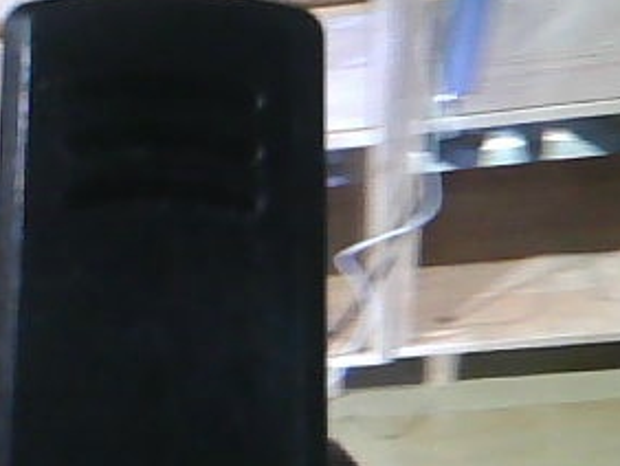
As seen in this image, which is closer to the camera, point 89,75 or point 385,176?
point 89,75

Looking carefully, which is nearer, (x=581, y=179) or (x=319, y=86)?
(x=319, y=86)

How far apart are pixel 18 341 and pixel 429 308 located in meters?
1.271

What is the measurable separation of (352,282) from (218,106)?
3.644 ft

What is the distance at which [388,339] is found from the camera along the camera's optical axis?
4.184ft

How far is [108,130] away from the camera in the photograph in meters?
0.107

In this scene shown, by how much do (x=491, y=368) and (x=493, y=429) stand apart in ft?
0.294

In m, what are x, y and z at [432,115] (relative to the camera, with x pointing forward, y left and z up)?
(1.010, -0.107, 0.106)

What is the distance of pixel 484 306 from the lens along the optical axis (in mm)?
1365

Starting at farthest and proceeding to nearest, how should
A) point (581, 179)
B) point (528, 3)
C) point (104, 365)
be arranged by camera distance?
1. point (581, 179)
2. point (528, 3)
3. point (104, 365)

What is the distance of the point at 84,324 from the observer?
104mm

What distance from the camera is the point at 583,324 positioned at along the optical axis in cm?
134.5

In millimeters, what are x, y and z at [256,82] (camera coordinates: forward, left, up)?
(112, 5, 15)

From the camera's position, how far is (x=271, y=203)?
0.109 metres

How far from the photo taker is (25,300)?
104mm

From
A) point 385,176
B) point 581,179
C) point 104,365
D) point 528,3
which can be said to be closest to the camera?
point 104,365

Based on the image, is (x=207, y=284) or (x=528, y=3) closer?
(x=207, y=284)

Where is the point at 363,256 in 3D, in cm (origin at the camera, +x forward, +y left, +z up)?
(117.7, -5.6, -2.4)

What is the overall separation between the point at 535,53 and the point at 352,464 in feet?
3.005

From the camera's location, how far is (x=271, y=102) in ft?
0.367

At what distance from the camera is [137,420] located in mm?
103

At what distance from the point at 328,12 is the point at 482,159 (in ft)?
1.867
